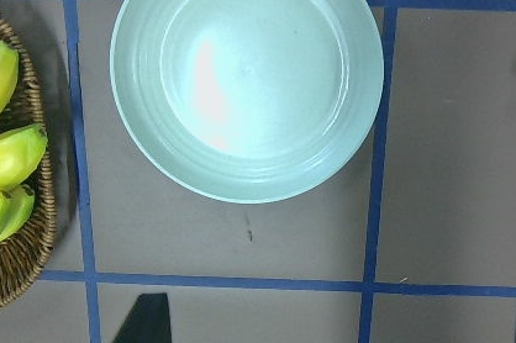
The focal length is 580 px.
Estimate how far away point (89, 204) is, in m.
0.475
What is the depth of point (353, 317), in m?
0.503
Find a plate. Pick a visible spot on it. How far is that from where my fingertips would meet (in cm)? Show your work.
Where the fingertips would meet: pixel (342, 303), depth ≈ 15.9 cm
Plate: pixel (248, 66), depth ≈ 43.3 cm
Ahead = object depth − fingertip depth = 43.3 − 15.9 = 27.4 cm
Right of the fingertips ≈ -5.1 cm
Down from the fingertips ≈ -11.2 cm
Straight-line distance = √(ahead² + right² + down²) = √(27.4² + (-5.1)² + (-11.2)²) = 30.0 cm
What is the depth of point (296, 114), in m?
0.442
